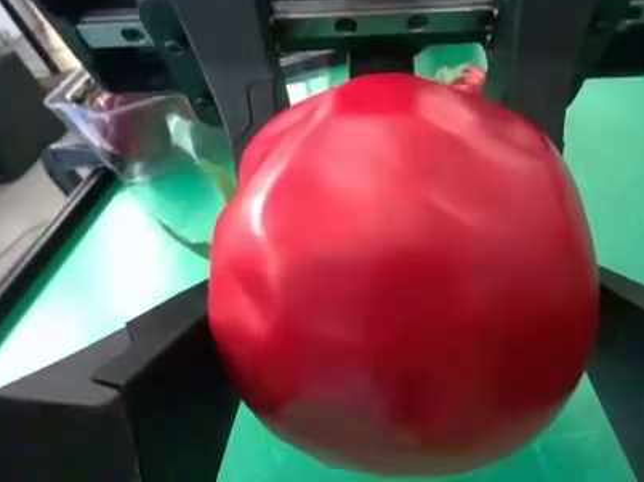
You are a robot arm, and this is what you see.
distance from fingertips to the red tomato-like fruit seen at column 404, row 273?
4.1 centimetres.
